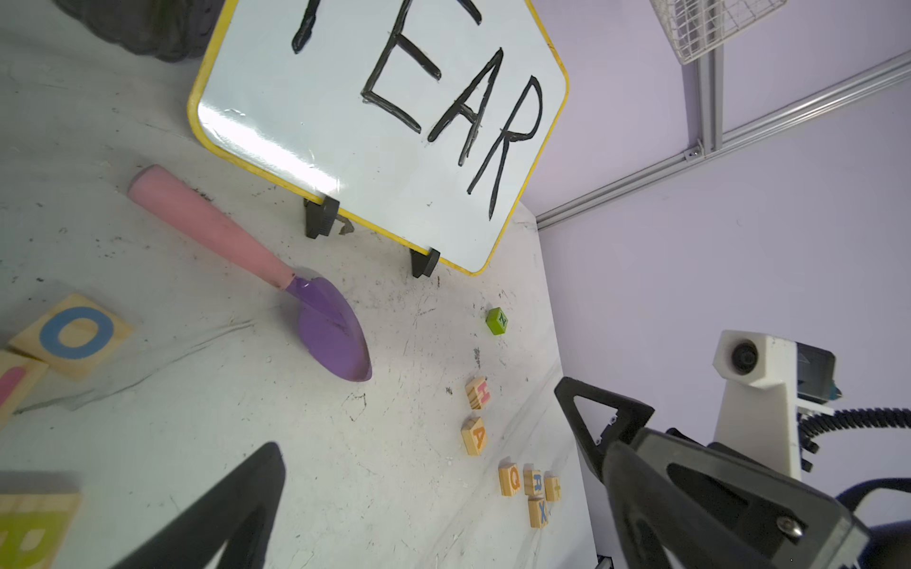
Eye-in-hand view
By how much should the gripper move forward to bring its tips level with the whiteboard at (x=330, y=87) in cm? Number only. 23.2
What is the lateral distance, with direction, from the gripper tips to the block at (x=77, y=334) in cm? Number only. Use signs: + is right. -18.2
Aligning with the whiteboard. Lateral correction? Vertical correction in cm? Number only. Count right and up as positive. [-9.4, +10.2]
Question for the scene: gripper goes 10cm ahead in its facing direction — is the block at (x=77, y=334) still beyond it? no
